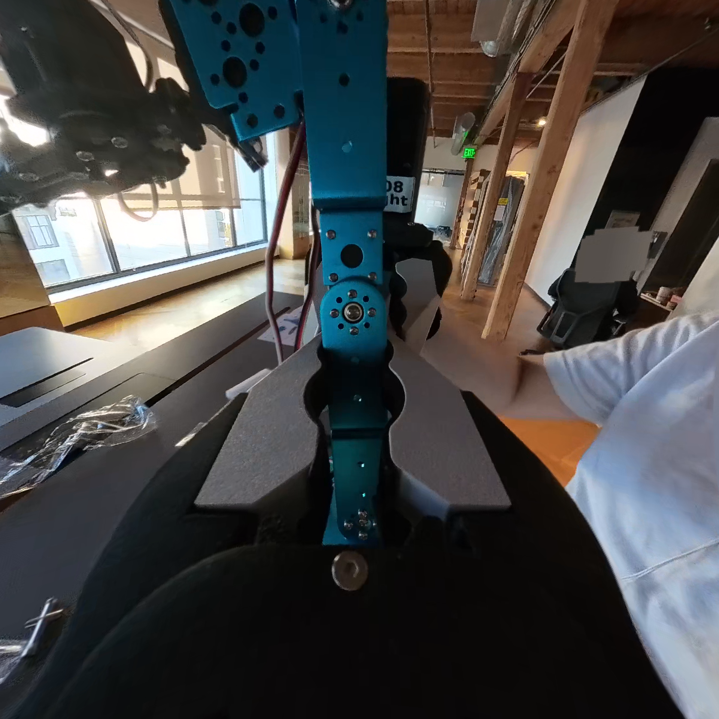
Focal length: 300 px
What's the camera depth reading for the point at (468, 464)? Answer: 7.2 centimeters.
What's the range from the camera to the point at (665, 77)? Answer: 353.2 centimeters.
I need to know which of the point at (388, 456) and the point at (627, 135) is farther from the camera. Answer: The point at (627, 135).
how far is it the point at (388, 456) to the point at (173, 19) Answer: 13.5 centimeters.
